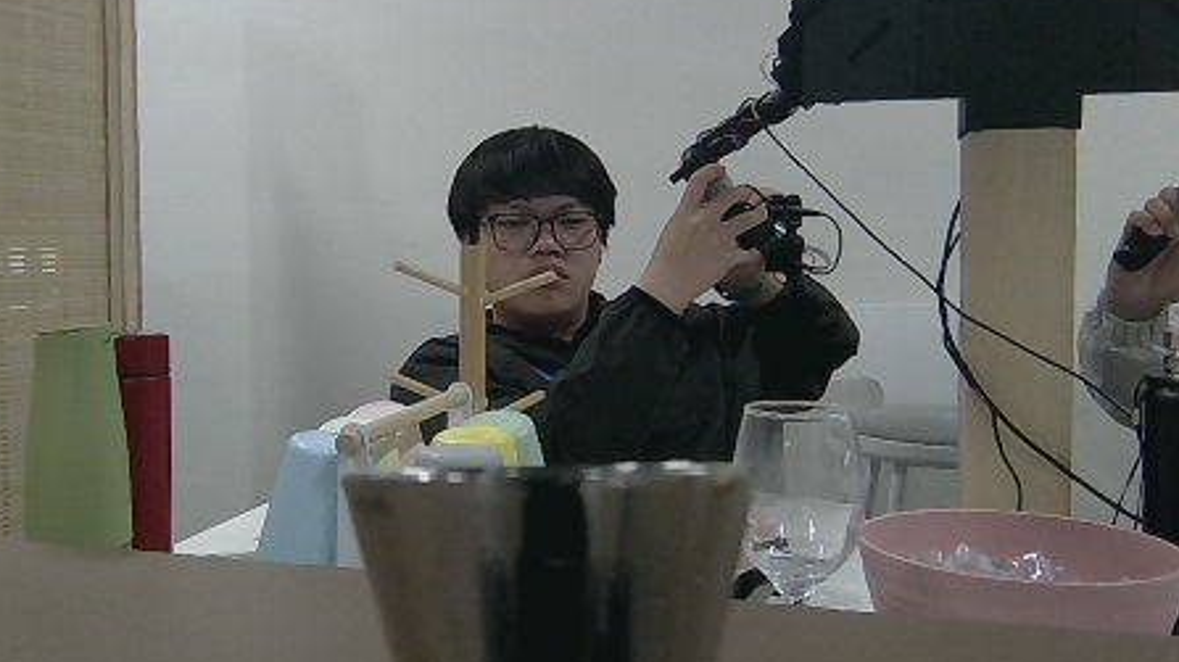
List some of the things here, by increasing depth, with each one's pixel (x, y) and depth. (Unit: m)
1. clear wine glass: [800, 462]; 0.693 m
2. green cup: [77, 460]; 0.808 m
3. black eyeglasses: [573, 228]; 1.491 m

